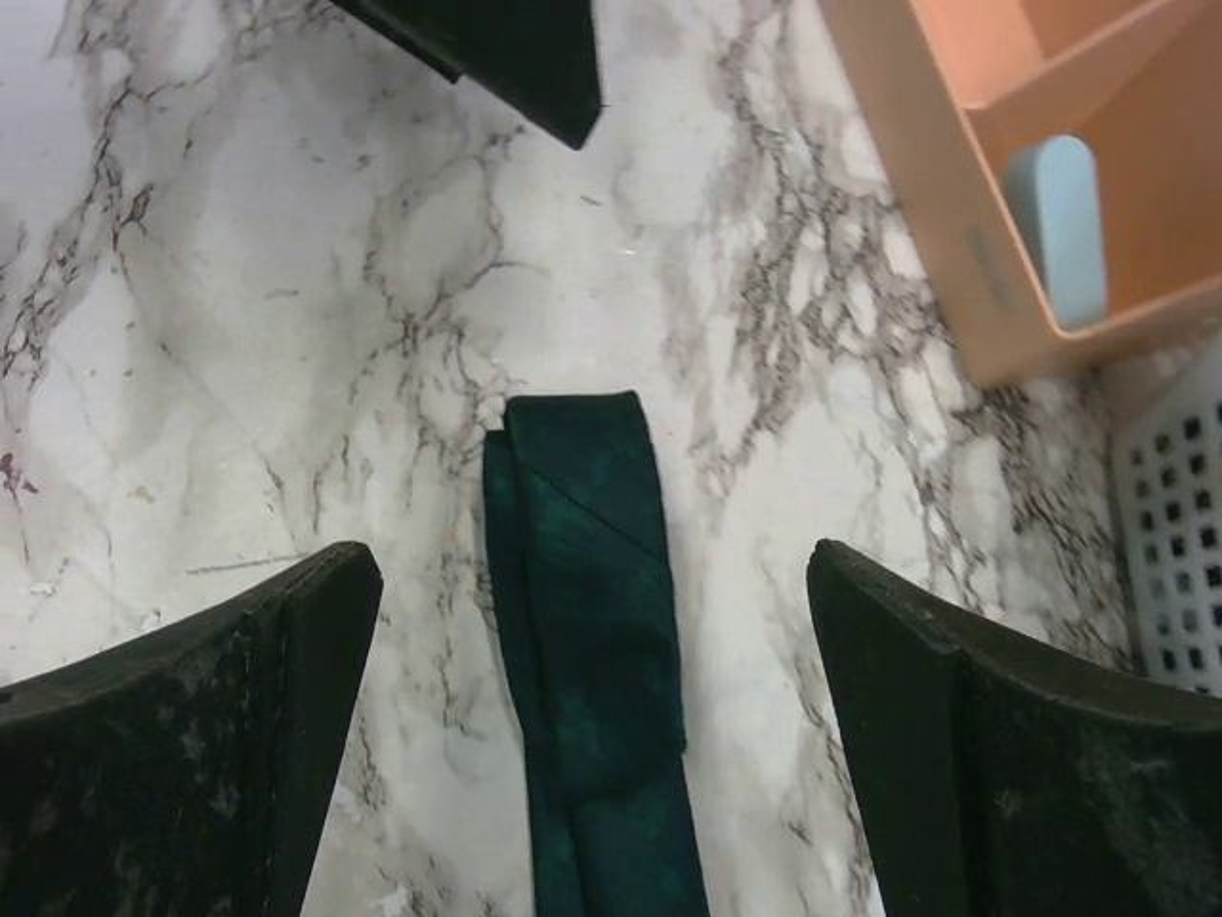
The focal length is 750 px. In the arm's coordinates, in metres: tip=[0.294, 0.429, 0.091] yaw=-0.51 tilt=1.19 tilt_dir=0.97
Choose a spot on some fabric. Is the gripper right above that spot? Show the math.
Fabric: at (583, 593)
Spot straight below the gripper: (567, 585)
Offset right in the image ≈ 0.004 m
Offset up in the image ≈ -0.001 m
Image right, in the arm's axes = (cos(yaw), sin(yaw)) = (cos(-0.51), sin(-0.51)) = (0.873, -0.488)
Image up, in the arm's axes = (-sin(yaw), cos(yaw)) = (0.488, 0.873)
Move = offset right * image right + offset up * image up = 0.004 * (0.873, -0.488) + (-0.001) * (0.488, 0.873) = (0.003, -0.003) m
New position = tip + move = (0.294, 0.429) + (0.003, -0.003) = (0.297, 0.426) m
Length of the move = sqrt(0.003^2 + (-0.003)^2) = 0.004 m
Lined up (within 0.02 m)? 0.004 < 0.02, so yes
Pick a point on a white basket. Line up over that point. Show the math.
White basket: at (1169, 453)
Spot straight below the gripper: (567, 585)
Offset right in the image ≈ 0.178 m
Offset up in the image ≈ 0.041 m
Image right, in the arm's axes = (cos(yaw), sin(yaw)) = (cos(-0.51), sin(-0.51)) = (0.873, -0.488)
Image up, in the arm's axes = (-sin(yaw), cos(yaw)) = (0.488, 0.873)
Move = offset right * image right + offset up * image up = 0.178 * (0.873, -0.488) + 0.041 * (0.488, 0.873) = (0.175, -0.051) m
New position = tip + move = (0.294, 0.429) + (0.175, -0.051) = (0.469, 0.378) m
Length of the move = sqrt(0.175^2 + (-0.051)^2) = 0.182 m
Already lined up (within 0.02 m)? 0.182 >= 0.02, so no
